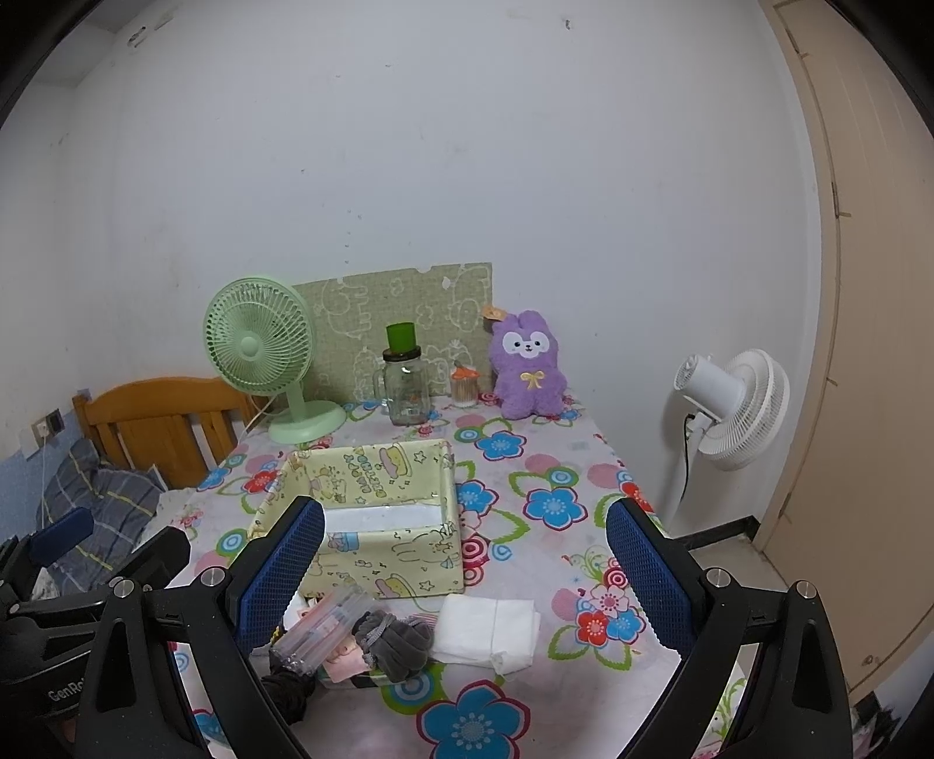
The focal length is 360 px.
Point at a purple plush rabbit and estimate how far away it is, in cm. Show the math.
Position in the image: (523, 349)
Opposite edges: (493, 369), (556, 360)
Size in pixels = sqrt((556 - 493)**2 + (369 - 360)**2) = 64 px
Real size ~ 12.2 cm
Distance from the camera = focal length * real size / size in pixels = 360 * 12.2 / 64 = 68.6 cm
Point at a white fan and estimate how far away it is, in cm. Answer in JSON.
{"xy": [741, 401], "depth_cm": 60.4}
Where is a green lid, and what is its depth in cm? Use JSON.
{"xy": [400, 333], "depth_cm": 62.0}
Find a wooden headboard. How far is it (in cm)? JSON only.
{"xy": [157, 414], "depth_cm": 76.1}
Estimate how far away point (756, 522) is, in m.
1.029
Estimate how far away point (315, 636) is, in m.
0.219
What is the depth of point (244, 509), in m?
0.445
